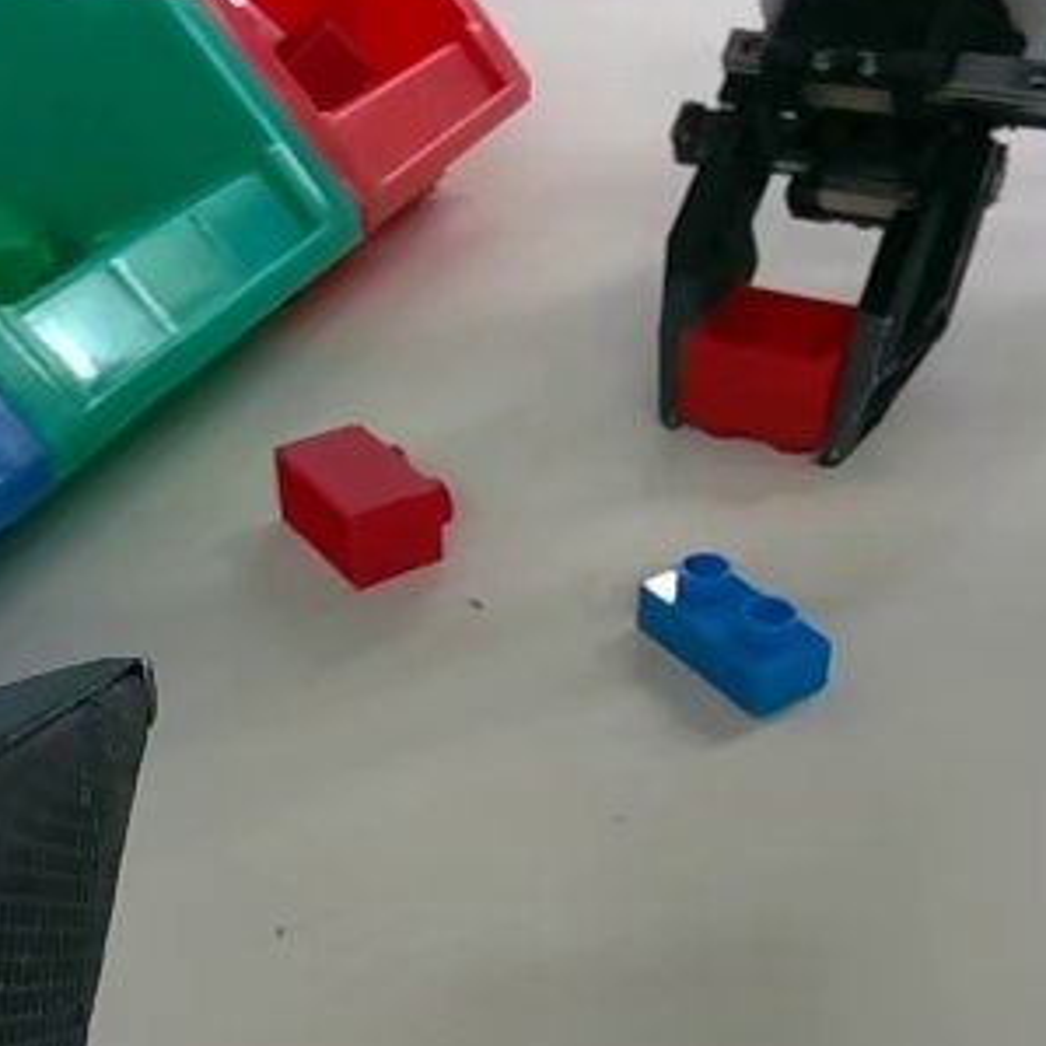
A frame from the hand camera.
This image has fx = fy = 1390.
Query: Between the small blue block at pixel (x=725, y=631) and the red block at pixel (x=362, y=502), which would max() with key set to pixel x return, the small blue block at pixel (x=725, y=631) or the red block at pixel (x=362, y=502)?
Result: the small blue block
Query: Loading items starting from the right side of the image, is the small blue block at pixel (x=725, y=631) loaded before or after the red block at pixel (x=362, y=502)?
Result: before
